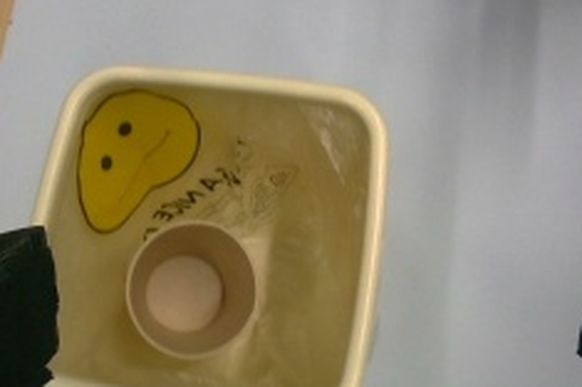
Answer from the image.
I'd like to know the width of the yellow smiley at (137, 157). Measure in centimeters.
It's about 6.8 centimeters across.
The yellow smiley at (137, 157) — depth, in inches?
Close to 11.9 inches.
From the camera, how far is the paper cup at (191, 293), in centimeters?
It's roughly 36.4 centimeters from the lens.
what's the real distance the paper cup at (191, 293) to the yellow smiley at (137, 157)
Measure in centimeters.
Around 10.7 centimeters, point to point.
